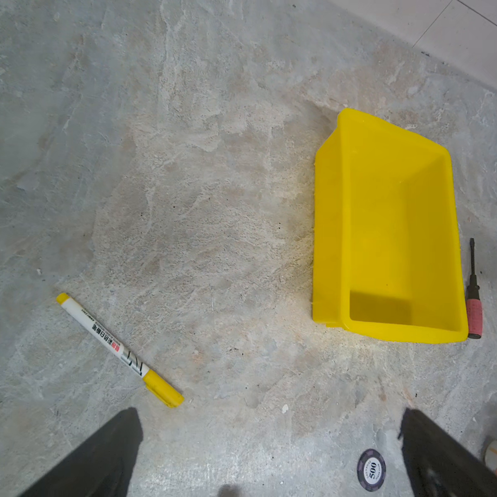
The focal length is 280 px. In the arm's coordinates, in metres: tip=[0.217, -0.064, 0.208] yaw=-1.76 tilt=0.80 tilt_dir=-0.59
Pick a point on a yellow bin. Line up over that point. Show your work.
Yellow bin: at (387, 237)
Going straight down, the gripper lands at: (192, 367)
Gap right in the image ≈ 0.261 m
Gap up in the image ≈ 0.156 m
Image right, in the arm's axes = (cos(yaw), sin(yaw)) = (cos(-1.76), sin(-1.76)) = (-0.188, -0.982)
Image up, in the arm's axes = (-sin(yaw), cos(yaw)) = (0.982, -0.188)
Move = gap right × image right + gap up × image up = 0.261 × (-0.188, -0.982) + 0.156 × (0.982, -0.188) = (0.104, -0.286) m
New position = tip + move = (0.217, -0.064) + (0.104, -0.286) = (0.321, -0.350) m
Distance to move = √(0.104² + (-0.286)²) = 0.304 m
Lined up to begin with (within 0.02 m)? 0.304 ≥ 0.02, so no
